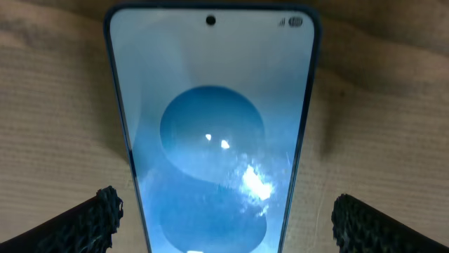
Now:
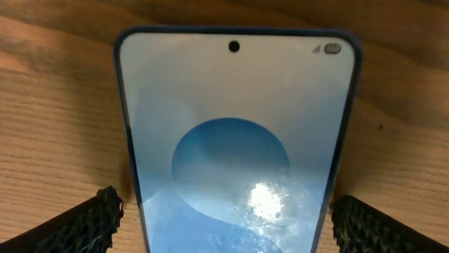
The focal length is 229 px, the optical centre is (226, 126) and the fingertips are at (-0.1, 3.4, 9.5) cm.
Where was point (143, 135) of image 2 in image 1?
[134, 102]
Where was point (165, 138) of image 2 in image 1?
[153, 105]
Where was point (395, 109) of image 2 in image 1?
[354, 78]
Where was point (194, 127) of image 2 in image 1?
[179, 94]
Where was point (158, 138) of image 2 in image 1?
[147, 106]
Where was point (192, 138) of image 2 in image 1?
[178, 105]
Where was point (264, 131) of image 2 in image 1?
[241, 98]
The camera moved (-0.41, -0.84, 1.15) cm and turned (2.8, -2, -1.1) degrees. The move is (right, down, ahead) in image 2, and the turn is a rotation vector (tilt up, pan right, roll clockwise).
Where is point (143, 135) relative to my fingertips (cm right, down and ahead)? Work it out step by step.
In image 1: (134, 102)
Lens distortion: small
Without the rotation = (134, 102) rotated by (-2.8, 2, 1.1) degrees = (144, 112)
Disparity in y = 112 − 135 = -23 px
Pixels from centre = 112 − 126 = -14 px
Depth = (focal length × move down − pixels from centre × move ahead) ÷ disparity = (229 × (-0.84) − (-14) × 1.15) ÷ (-23) = (-192.36 − (-16.1)) ÷ (-23) = -176.26 ÷ (-23) = 7.7 cm
Right of the camera = (x − centre x) × depth ÷ focal length = (143 − 226) × 7.7 ÷ 229 = -2.8 cm
Down from the camera = (y − centre y) × depth ÷ focal length = (135 − 126) × 7.7 ÷ 229 = 0.3 cm
Offset = (right, down, depth) − fingertips = (-2.8, 0.3, 7.7) − (-0.1, 3.4, 9.5) = (-2.7, -3.1, -1.8) cm
Between the fingers? no
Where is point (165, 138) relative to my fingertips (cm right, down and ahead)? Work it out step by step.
In image 1: (153, 105)
Lens distortion: small
Without the rotation = (153, 105) rotated by (-2.8, 2, 1.1) degrees = (162, 115)
Disparity in y = 115 − 138 = -23 px
Pixels from centre = 115 − 126 = -11 px
Depth = (focal length × move down − pixels from centre × move ahead) ÷ disparity = (229 × (-0.84) − (-11) × 1.15) ÷ (-23) = (-192.36 − (-12.65)) ÷ (-23) = -179.71 ÷ (-23) = 7.8 cm
Right of the camera = (x − centre x) × depth ÷ focal length = (165 − 226) × 7.8 ÷ 229 = -2.1 cm
Down from the camera = (y − centre y) × depth ÷ focal length = (138 − 126) × 7.8 ÷ 229 = 0.4 cm
Offset = (right, down, depth) − fingertips = (-2.1, 0.4, 7.8) − (-0.1, 3.4, 9.5) = (-2.0, -3.0, -1.7) cm
Between the fingers? no
